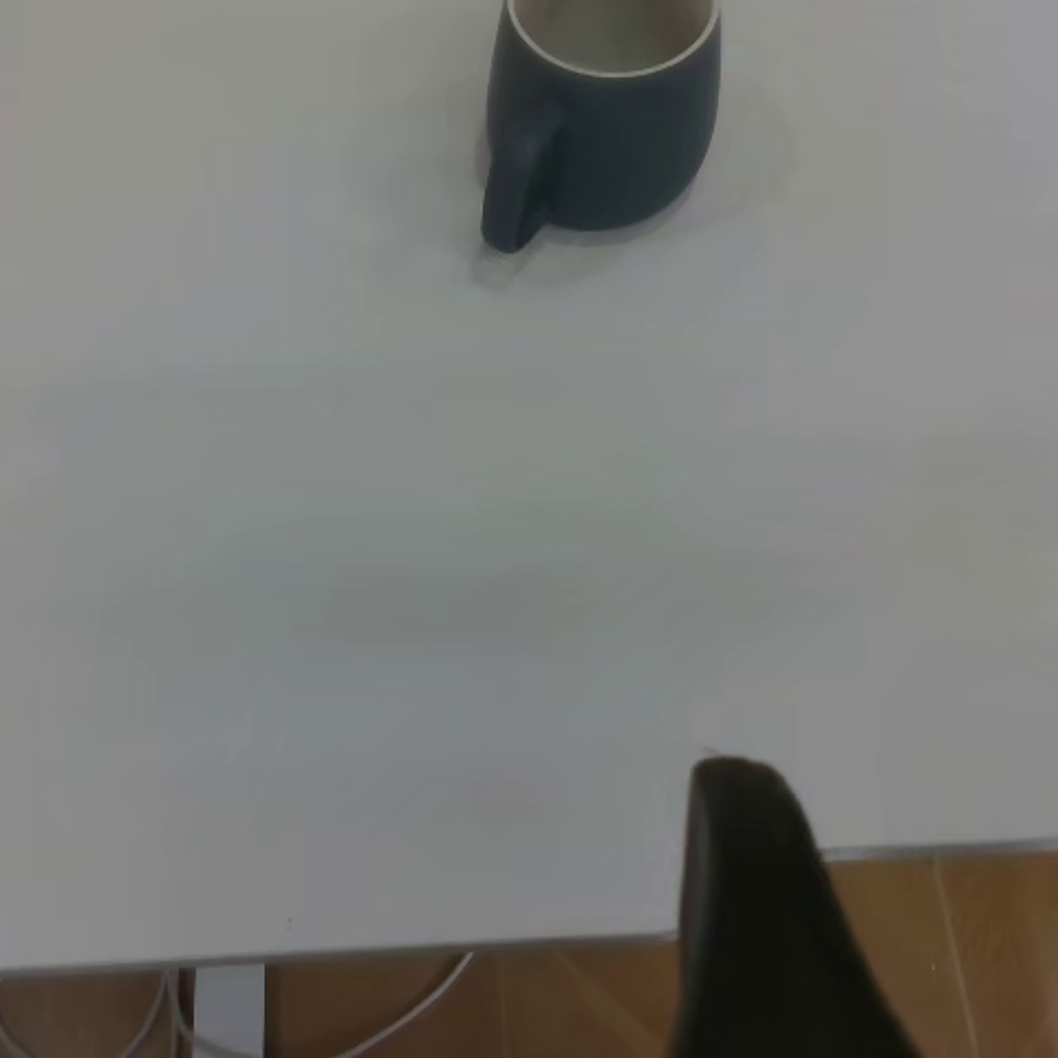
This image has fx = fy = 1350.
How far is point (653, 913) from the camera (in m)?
0.442
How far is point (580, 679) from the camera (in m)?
0.475
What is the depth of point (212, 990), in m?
1.189
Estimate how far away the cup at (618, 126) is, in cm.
52.8
